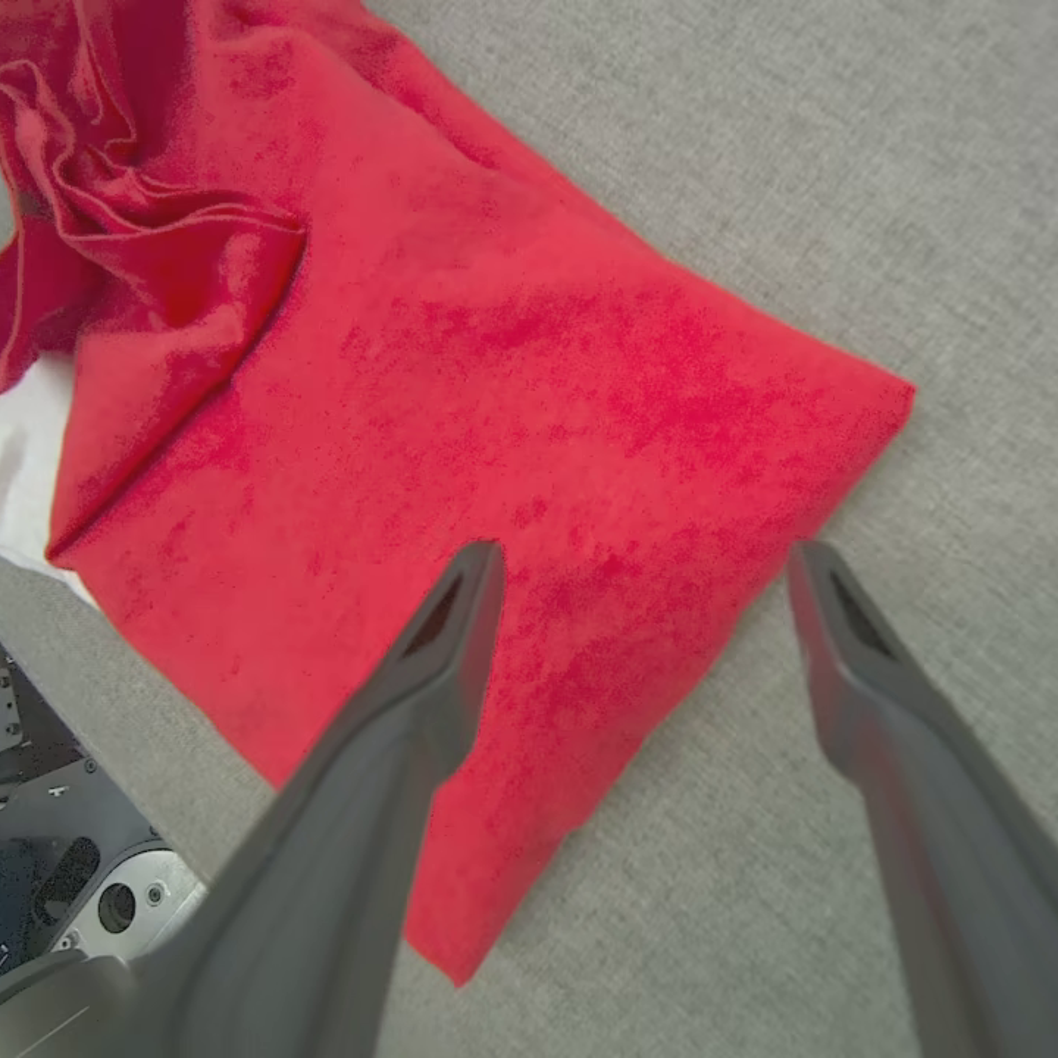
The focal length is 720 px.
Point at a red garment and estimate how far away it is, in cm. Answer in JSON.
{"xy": [466, 397], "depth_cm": 16.0}
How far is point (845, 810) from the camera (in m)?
0.153
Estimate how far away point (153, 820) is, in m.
0.203
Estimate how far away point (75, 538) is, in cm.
17.1
